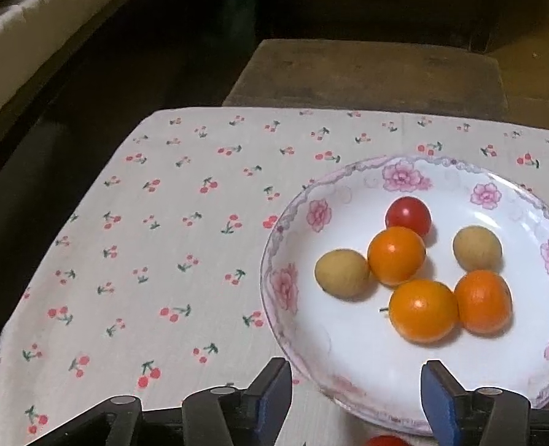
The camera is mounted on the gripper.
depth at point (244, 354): 24.5 cm
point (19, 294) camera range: 31.4 cm
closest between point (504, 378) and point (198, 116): Point (504, 378)
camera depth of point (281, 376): 13.0 cm
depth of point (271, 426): 11.1 cm
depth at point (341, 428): 21.0 cm
